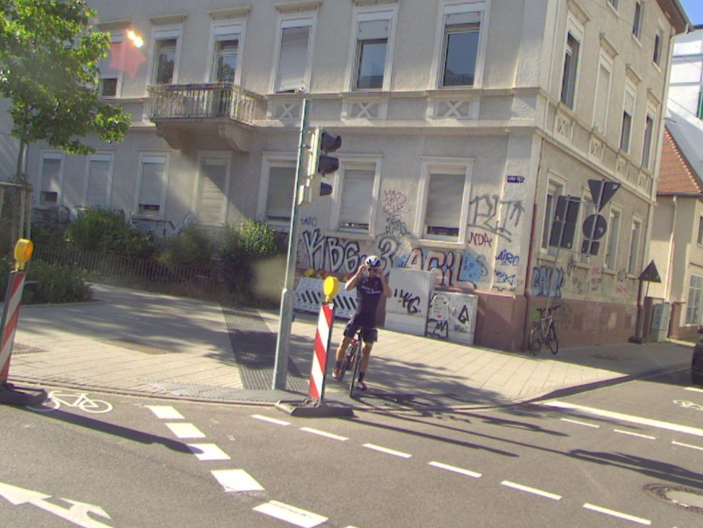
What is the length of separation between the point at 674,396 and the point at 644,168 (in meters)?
13.6

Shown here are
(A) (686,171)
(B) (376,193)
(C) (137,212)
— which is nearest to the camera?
(B) (376,193)

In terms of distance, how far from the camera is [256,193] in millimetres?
20935

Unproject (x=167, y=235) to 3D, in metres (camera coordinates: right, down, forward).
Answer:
(-5.78, -0.86, 22.63)

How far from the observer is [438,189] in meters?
18.2

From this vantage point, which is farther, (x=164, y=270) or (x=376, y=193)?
(x=164, y=270)

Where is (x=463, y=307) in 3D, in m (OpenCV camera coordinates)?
(2.68, 1.01, 16.95)

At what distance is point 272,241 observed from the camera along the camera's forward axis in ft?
63.1

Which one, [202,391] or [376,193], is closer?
[202,391]

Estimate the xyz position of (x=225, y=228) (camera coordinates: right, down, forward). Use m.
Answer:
(-3.77, -1.00, 21.34)

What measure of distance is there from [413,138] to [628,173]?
9215mm

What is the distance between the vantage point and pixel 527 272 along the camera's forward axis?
17.2 meters

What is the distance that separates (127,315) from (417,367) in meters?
5.90

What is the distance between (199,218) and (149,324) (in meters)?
9.20

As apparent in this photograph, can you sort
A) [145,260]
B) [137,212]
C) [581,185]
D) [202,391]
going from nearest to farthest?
[202,391] < [581,185] < [145,260] < [137,212]

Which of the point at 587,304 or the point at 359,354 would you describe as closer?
the point at 359,354

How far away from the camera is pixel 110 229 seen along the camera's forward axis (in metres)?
21.9

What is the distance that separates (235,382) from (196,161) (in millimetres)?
14375

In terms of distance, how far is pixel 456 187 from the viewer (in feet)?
58.8

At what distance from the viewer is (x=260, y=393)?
8.48m

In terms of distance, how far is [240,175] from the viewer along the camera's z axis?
21.3 metres

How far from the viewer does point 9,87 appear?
533 inches

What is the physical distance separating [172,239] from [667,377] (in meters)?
13.5
